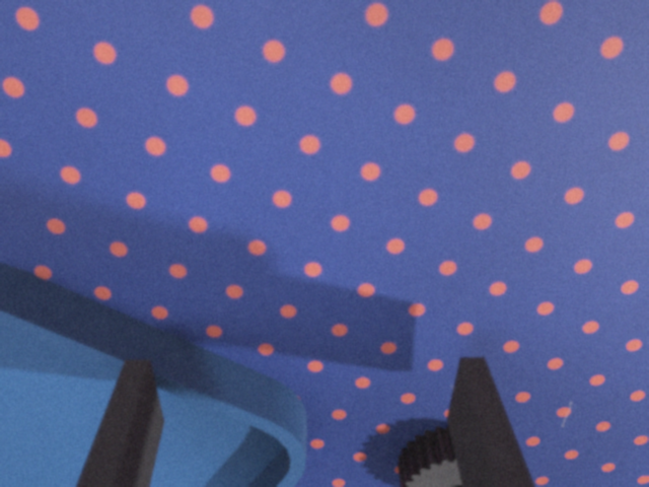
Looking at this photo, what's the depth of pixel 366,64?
10.1 cm
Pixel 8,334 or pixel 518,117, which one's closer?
pixel 518,117
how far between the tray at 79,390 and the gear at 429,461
8.6 cm
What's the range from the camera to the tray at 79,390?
14.1 cm
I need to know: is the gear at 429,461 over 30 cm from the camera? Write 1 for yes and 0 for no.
0
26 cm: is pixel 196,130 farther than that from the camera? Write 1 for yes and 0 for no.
0
